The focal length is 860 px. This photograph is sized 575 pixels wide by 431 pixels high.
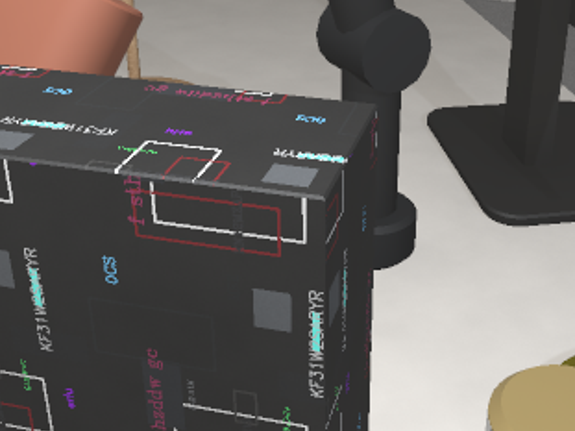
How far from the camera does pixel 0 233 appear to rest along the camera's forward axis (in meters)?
0.26

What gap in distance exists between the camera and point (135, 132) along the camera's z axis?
0.26m

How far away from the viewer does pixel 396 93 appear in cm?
55.3

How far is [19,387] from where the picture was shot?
0.942 ft

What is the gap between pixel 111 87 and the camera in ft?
0.94
